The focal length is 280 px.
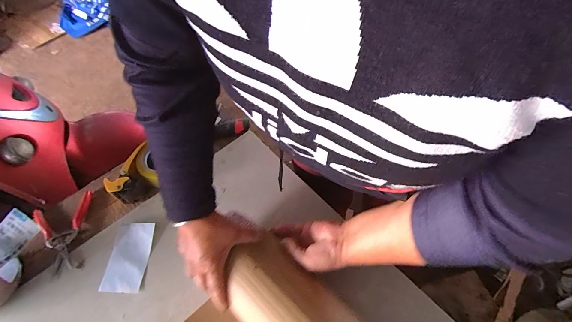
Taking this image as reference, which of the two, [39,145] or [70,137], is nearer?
[39,145]

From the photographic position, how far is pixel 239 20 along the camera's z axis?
201 mm

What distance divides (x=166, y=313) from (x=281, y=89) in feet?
1.544

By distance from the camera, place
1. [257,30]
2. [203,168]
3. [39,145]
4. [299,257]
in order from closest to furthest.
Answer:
[257,30] → [203,168] → [299,257] → [39,145]

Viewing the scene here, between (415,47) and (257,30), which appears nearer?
(415,47)

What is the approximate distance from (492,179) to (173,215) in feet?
1.169

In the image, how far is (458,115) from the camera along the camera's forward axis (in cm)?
15.1

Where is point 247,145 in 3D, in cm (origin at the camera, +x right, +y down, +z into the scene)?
(-9.8, -3.9, 71.4)

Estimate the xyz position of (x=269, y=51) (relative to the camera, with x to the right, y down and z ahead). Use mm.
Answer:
(-12, -78, 205)

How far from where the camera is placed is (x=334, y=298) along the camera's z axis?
0.418 metres

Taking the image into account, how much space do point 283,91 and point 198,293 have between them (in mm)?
432

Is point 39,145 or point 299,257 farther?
point 39,145

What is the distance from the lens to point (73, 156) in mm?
869

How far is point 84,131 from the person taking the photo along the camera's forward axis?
932mm

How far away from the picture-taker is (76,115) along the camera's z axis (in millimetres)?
1775

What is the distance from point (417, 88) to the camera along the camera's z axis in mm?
157

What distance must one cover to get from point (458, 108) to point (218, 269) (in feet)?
1.186

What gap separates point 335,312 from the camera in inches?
15.89

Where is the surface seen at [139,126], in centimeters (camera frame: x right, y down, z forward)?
(-63.2, -14.8, 120.2)

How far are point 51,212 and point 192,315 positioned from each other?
40.6cm

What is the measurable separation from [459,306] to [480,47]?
4.125 ft

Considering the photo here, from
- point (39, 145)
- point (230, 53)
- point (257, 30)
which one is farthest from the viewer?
point (39, 145)

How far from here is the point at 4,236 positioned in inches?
19.61
